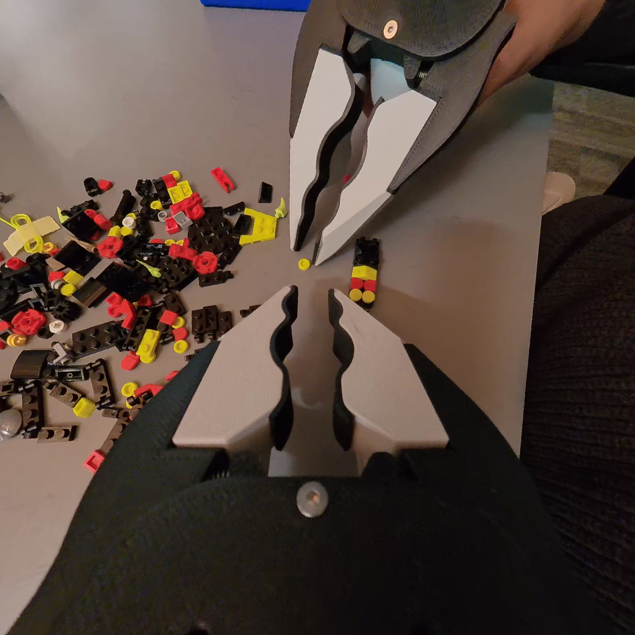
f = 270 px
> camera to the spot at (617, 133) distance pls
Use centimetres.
128.3 centimetres.
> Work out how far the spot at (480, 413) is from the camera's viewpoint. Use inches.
2.8 inches.
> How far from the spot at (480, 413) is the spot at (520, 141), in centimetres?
27.2 centimetres.
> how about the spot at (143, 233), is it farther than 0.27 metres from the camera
No.
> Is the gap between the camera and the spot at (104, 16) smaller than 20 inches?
Yes.
